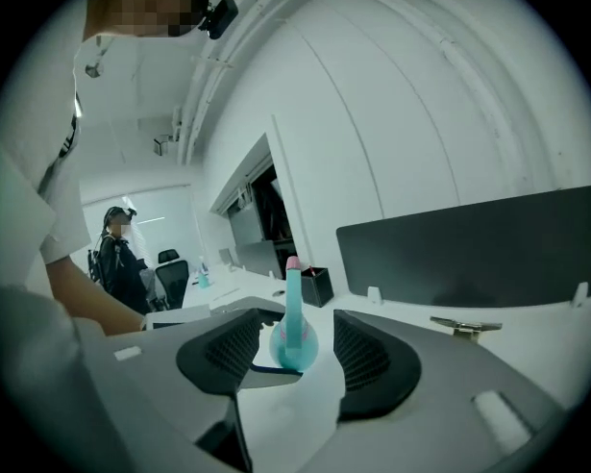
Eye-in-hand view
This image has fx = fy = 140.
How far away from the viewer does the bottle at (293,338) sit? 8.7 cm
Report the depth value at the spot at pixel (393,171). 46.6 cm
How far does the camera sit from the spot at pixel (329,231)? 75.2 cm
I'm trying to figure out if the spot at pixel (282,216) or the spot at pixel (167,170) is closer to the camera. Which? the spot at pixel (282,216)
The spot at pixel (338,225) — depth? 70.1 cm
